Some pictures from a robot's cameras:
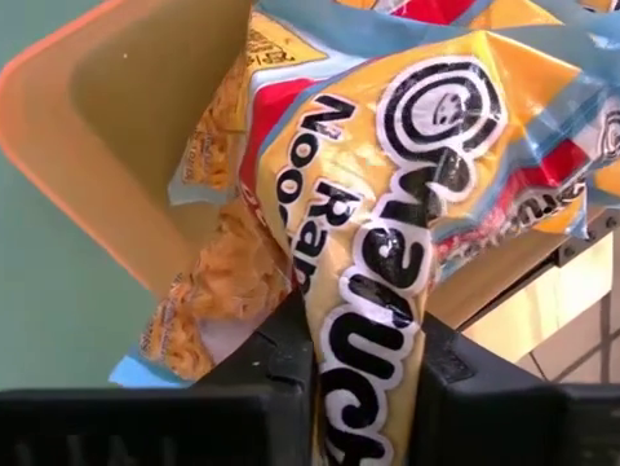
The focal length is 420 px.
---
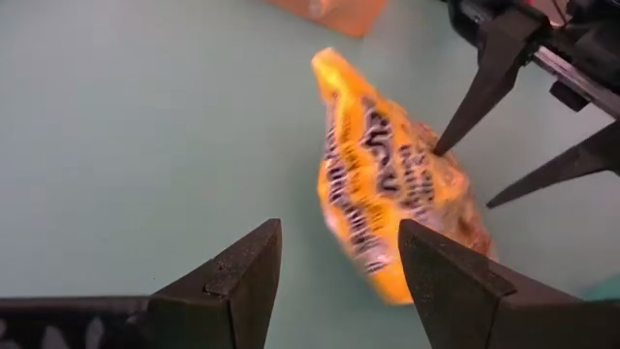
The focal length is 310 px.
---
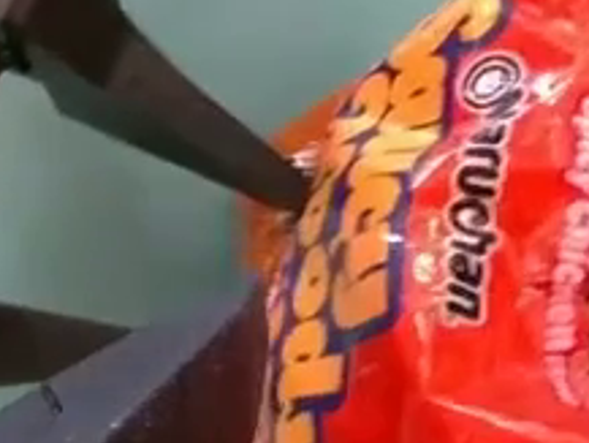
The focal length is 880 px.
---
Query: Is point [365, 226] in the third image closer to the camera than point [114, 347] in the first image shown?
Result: Yes
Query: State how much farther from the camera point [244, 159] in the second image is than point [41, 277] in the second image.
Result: 61 mm
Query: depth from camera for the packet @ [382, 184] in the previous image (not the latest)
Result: 143 mm
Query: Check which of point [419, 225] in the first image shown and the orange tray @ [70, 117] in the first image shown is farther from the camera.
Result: The orange tray @ [70, 117] in the first image shown
